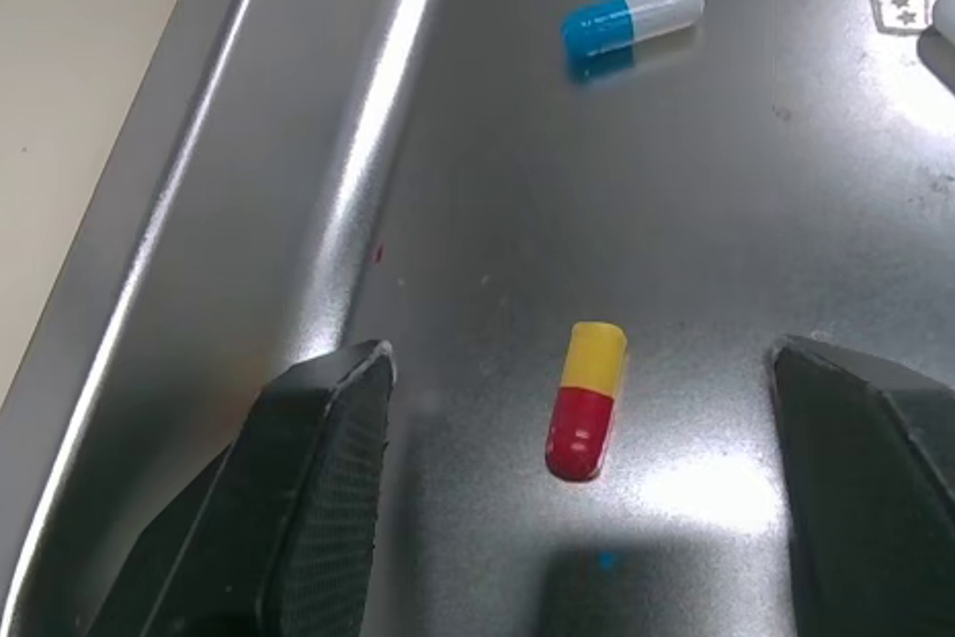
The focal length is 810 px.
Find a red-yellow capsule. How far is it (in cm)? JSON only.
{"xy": [597, 353], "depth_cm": 10.4}
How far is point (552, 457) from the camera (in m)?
0.101
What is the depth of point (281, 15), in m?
0.121
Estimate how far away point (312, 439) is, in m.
0.081
